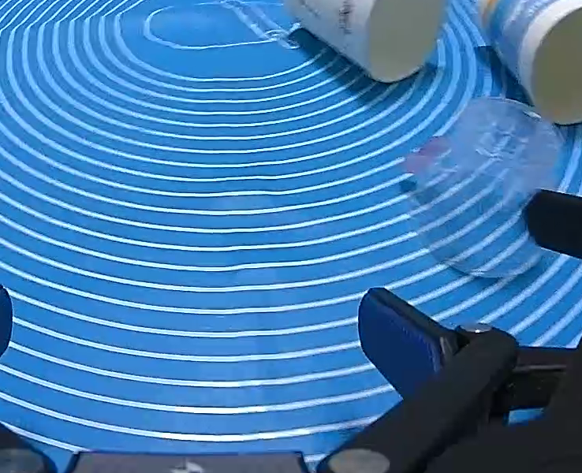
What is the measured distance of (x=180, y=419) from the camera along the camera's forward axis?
18.0cm

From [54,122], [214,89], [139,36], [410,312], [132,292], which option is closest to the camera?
[410,312]

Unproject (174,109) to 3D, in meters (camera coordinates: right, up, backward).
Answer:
(-0.058, 0.064, -0.287)

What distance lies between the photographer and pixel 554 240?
15.8cm

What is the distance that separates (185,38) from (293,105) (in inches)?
3.56

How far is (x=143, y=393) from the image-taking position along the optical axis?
0.18 m

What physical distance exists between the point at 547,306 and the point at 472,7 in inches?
10.01

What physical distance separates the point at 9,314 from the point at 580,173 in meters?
0.26

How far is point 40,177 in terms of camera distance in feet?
0.81

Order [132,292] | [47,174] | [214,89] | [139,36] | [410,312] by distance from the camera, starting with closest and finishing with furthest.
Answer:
[410,312] < [132,292] < [47,174] < [214,89] < [139,36]

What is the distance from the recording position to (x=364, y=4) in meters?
0.27

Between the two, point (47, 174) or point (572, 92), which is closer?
point (47, 174)

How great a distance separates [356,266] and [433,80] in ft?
0.47

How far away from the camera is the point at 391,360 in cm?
13.2

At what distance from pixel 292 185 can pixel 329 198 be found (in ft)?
0.06

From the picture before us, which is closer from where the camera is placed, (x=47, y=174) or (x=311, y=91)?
(x=47, y=174)

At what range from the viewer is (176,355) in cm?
19.5

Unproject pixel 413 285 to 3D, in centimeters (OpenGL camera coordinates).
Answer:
(4.7, -1.9, -22.2)

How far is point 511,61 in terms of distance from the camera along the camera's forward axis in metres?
0.30

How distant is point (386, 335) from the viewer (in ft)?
0.44

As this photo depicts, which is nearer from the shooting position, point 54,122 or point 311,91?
point 54,122

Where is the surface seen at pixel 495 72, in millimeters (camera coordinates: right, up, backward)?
(125, 93, -328)

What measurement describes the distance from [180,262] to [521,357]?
0.494 feet
